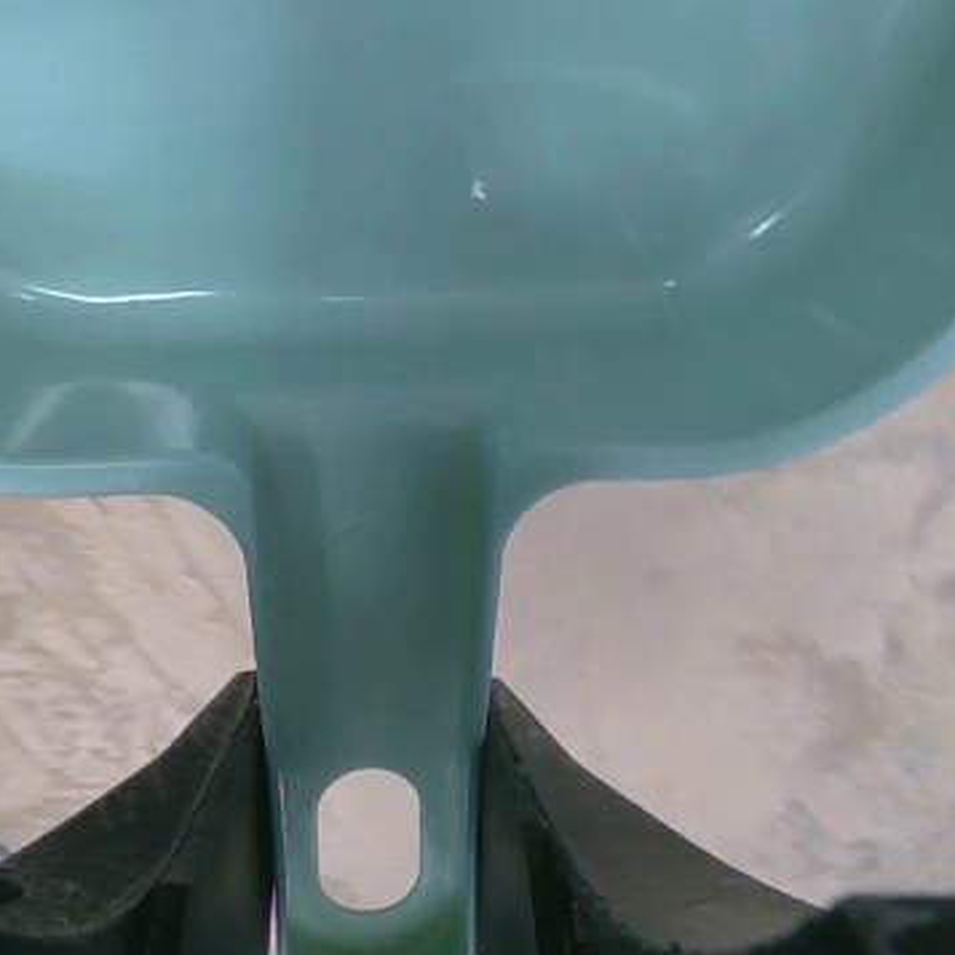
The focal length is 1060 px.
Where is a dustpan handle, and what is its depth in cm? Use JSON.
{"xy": [378, 533], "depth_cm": 10.9}
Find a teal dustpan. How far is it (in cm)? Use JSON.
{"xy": [349, 231], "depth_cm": 11.8}
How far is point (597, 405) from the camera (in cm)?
10.8
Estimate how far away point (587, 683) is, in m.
0.25
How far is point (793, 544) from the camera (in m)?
0.21
